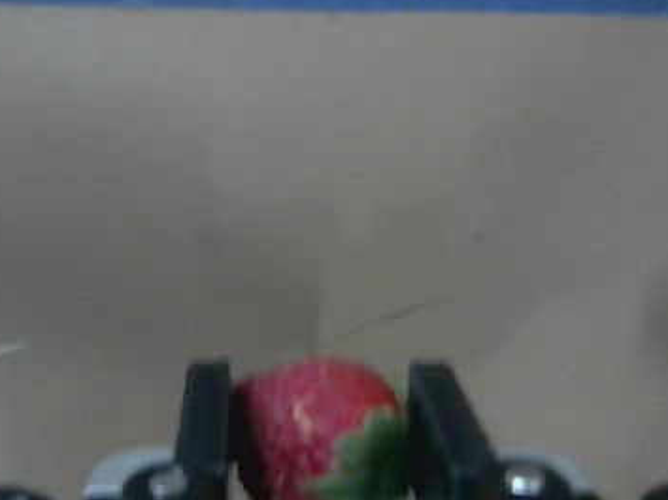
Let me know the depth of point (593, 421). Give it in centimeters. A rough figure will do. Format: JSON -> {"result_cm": 18}
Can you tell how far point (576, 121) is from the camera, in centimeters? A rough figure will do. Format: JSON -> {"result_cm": 16}
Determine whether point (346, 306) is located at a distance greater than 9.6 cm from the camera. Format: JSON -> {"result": true}
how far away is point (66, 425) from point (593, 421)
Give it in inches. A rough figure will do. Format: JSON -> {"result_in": 4}
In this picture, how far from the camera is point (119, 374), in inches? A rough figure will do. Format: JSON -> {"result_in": 7}
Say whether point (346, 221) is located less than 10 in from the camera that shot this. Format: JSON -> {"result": true}
